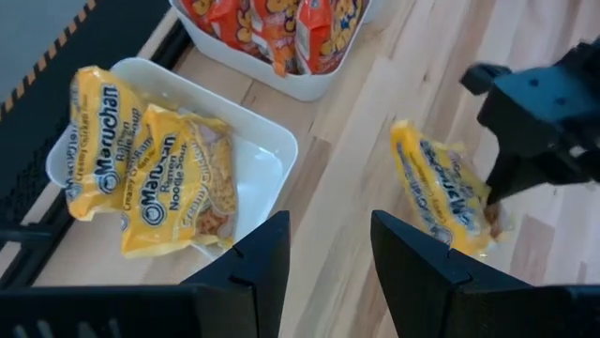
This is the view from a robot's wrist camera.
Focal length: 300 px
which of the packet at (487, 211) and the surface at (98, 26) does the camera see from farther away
surface at (98, 26)
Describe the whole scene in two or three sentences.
Two white bins sit on a wooden surface, one holding yellow Maruchan ramen packets and the other holding red-orange packets. Another yellow packet is at a dark gripper on the right. Two dark gripper fingers also reach in from the bottom edge.
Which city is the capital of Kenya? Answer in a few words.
Nairobi
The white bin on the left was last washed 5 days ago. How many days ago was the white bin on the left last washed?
It was last washed 5 days ago.
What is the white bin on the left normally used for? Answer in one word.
Storage
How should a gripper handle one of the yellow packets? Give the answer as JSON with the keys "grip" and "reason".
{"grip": "gentle but secure", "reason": "squeezing hard could crush the dry noodles or tear the wrapper"}
